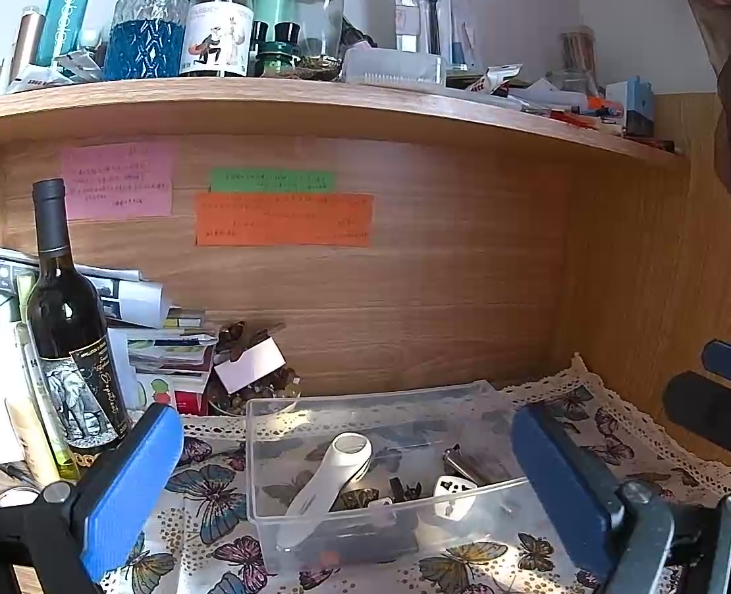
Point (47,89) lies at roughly 0.170m from the camera.
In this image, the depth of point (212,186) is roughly 0.415m.
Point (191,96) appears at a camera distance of 0.203m.
